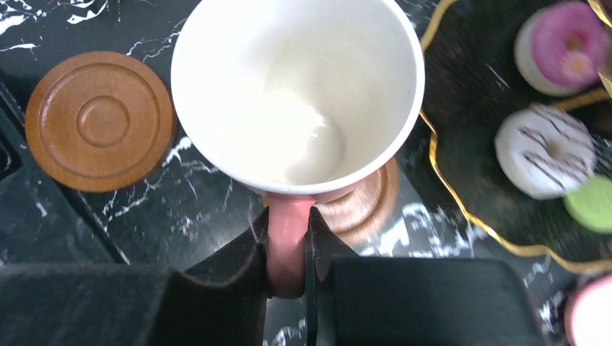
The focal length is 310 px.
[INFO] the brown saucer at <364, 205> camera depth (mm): 246
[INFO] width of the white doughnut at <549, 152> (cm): 6.9
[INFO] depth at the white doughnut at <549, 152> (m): 0.233
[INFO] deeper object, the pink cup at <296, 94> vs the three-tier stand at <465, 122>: three-tier stand
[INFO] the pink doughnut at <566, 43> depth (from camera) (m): 0.234
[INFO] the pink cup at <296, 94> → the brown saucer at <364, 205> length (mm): 123
